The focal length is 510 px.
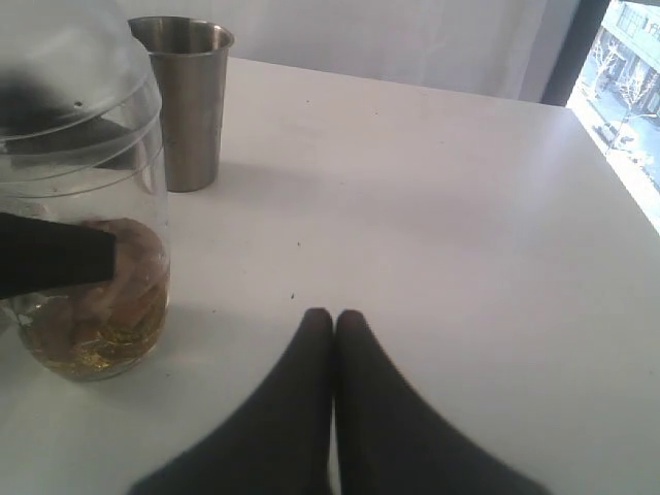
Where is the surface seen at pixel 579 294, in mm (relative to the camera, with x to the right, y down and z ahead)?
(189, 53, 387)

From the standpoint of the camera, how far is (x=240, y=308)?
33.8 cm

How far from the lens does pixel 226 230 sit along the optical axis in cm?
40.5

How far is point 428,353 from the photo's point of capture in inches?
12.77

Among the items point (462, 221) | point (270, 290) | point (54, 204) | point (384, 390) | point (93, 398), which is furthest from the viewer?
point (462, 221)

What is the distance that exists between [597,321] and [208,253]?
286 mm

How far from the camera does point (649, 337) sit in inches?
14.09

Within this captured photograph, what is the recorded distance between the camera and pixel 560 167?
0.56m

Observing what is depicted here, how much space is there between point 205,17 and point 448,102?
1.214 ft

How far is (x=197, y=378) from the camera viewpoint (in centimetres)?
29.0

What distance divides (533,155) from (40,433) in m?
0.53

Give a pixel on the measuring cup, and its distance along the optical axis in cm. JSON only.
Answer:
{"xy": [190, 119], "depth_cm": 39.7}

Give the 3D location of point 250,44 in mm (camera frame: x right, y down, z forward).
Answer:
(-116, -267, 759)

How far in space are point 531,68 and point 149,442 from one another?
75.0cm

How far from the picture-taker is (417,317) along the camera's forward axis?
1.147 ft

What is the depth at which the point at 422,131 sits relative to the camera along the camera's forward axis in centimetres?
60.1

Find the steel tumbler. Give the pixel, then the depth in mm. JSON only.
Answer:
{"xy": [191, 98], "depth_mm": 384}

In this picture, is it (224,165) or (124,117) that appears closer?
(124,117)

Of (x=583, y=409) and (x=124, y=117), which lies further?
(x=583, y=409)
